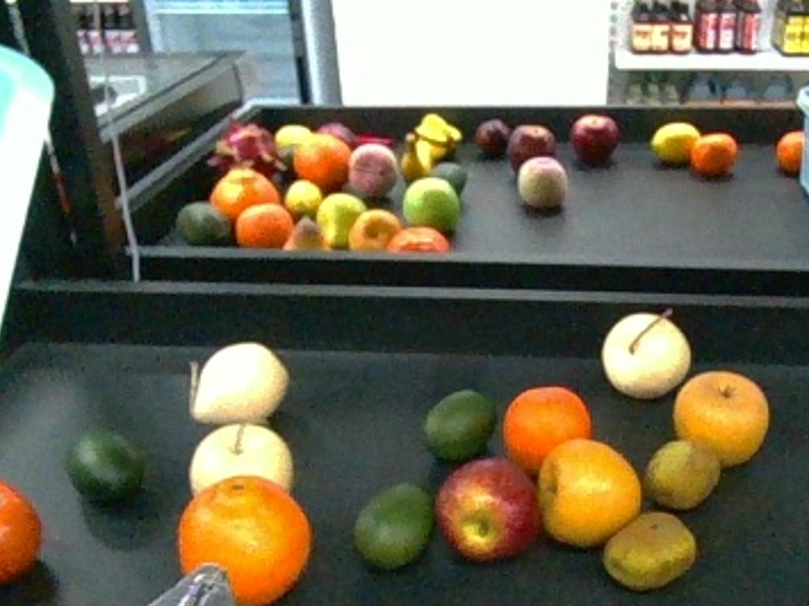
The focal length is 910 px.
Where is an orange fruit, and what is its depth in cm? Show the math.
Location: (548, 415)
Edge pixels: (506, 448), (579, 397)
Size in the image = sqrt((579 - 506)**2 + (448 - 397)**2) = 89 px
Real size ~ 8.0 cm
Distance = focal length * real size / size in the image = 910 * 8.0 / 89 = 81.8 cm
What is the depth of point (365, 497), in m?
0.806
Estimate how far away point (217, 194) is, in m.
1.370
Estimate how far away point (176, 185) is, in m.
1.454
